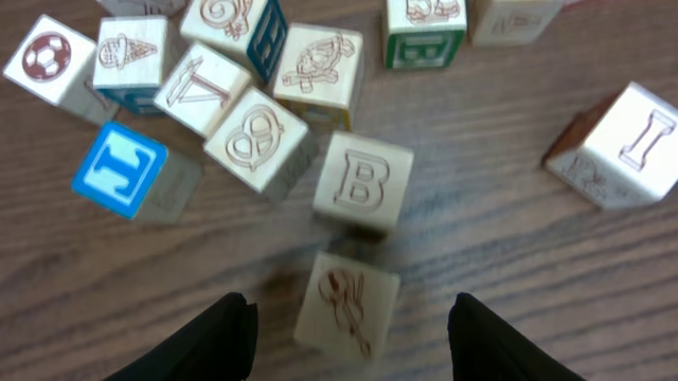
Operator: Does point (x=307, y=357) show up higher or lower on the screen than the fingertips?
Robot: lower
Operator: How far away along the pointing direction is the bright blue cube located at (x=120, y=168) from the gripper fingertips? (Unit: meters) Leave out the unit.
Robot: 0.049
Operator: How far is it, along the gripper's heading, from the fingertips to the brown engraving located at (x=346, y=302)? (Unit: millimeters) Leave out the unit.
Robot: 18
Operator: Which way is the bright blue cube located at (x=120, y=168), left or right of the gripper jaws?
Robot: left
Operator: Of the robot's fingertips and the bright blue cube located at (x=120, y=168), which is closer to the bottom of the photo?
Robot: the robot's fingertips
